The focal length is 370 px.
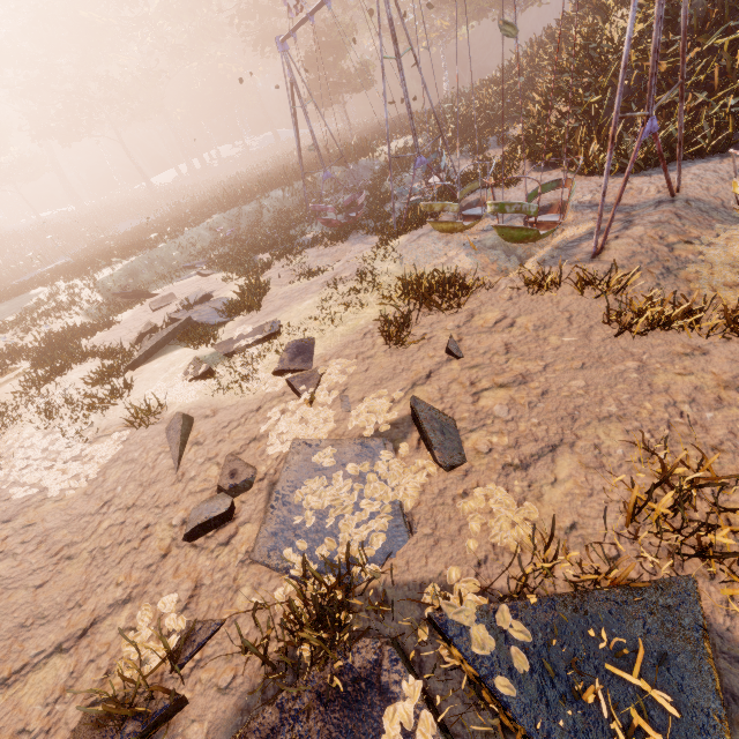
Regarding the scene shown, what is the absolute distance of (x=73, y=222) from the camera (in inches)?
1767

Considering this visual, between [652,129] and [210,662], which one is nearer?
[210,662]

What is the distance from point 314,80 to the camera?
111 ft

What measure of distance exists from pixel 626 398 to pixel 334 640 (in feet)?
12.5

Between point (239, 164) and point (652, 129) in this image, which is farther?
point (239, 164)

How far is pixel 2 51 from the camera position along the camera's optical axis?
1596 inches

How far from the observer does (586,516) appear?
10.8 ft

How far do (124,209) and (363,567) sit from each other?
5734 cm

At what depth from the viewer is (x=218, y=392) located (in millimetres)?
7129

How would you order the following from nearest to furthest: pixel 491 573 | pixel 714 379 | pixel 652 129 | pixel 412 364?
pixel 491 573, pixel 714 379, pixel 412 364, pixel 652 129

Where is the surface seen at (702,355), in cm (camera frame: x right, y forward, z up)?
(387, 429, 17)

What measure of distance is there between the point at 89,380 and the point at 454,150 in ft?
58.8

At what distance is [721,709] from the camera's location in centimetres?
214

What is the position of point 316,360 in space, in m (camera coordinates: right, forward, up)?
(-0.98, 6.91, 0.16)

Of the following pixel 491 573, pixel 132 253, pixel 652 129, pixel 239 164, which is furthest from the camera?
pixel 239 164

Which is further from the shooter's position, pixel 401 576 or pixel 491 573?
pixel 401 576

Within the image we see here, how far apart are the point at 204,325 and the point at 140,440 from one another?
3894 mm

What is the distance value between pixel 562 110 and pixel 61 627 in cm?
1748

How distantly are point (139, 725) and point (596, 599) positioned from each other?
3.61m

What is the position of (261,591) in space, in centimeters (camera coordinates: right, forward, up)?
(-107, 366, -220)

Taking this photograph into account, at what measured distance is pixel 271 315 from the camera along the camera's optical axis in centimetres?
940

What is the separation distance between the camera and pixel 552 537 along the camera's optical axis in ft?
9.82

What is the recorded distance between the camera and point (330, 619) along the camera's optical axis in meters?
3.26
